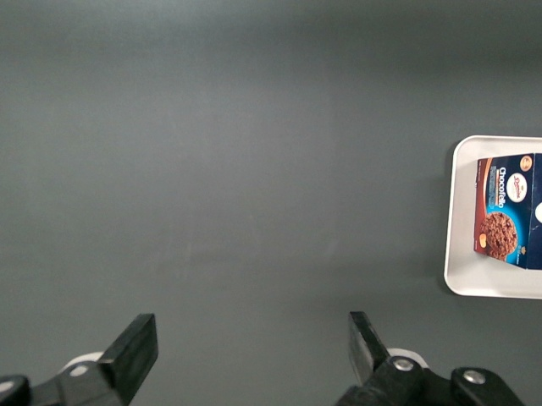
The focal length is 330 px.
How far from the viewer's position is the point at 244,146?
0.53 meters

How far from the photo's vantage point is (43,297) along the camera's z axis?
0.55 metres

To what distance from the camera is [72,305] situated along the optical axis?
21.72 inches

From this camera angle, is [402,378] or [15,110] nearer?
[402,378]

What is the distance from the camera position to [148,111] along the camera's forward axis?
0.53 meters

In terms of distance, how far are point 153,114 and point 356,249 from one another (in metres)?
0.40

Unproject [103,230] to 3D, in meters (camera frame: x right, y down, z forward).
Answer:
(-0.280, 0.038, 0.541)

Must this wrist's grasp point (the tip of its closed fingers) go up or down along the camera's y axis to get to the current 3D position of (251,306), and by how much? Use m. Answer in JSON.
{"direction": "down", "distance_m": 0.112}

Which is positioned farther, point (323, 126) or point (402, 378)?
point (323, 126)

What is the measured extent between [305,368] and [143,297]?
296 millimetres

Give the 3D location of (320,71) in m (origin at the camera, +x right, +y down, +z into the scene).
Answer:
(0.075, -0.217, 0.523)

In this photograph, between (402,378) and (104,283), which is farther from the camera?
(104,283)

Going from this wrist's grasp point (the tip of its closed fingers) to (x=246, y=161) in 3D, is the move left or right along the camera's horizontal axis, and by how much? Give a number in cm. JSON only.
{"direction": "left", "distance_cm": 3.2}

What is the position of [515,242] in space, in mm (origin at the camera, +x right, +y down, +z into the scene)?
(322, 47, 435)

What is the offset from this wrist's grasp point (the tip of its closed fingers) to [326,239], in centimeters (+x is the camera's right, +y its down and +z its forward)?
(9.9, 0.1, 37.7)

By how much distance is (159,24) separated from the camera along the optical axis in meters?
0.52

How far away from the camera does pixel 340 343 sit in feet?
1.79

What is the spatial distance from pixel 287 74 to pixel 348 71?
97mm

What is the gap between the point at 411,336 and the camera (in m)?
0.54

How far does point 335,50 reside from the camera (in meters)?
0.52

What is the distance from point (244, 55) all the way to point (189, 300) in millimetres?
409

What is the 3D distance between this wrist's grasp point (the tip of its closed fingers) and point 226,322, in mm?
413

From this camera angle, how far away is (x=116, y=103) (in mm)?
529

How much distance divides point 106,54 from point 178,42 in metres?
0.12

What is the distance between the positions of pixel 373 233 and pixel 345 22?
13.36 inches
